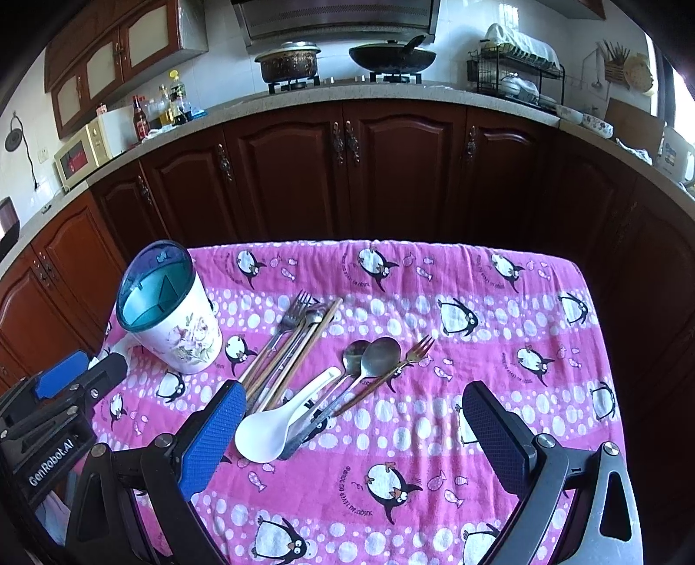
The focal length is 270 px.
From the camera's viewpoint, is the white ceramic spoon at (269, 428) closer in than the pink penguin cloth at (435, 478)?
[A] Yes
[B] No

B

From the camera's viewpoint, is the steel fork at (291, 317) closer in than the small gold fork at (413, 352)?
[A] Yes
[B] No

B

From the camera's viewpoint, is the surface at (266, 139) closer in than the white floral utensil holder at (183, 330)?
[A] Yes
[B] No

B

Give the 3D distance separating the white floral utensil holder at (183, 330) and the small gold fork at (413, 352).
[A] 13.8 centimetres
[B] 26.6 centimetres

B

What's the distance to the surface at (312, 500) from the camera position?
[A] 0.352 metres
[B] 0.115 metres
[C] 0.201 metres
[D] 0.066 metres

C

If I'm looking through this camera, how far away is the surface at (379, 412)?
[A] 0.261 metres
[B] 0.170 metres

A

